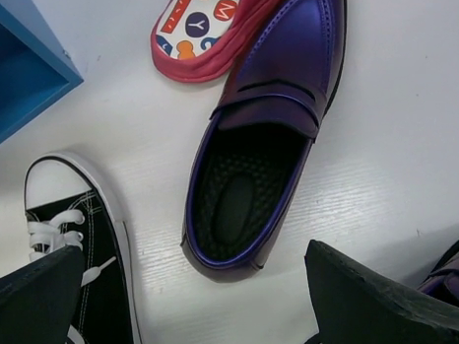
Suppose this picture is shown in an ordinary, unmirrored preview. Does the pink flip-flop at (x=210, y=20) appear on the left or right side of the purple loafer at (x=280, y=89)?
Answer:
Left.
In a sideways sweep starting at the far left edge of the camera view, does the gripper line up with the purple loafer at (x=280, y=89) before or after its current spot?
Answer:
After.
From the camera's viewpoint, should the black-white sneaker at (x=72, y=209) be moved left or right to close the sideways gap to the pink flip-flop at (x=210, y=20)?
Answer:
Right.
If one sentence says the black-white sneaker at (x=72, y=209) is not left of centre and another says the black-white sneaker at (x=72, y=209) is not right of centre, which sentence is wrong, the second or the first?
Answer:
The first.
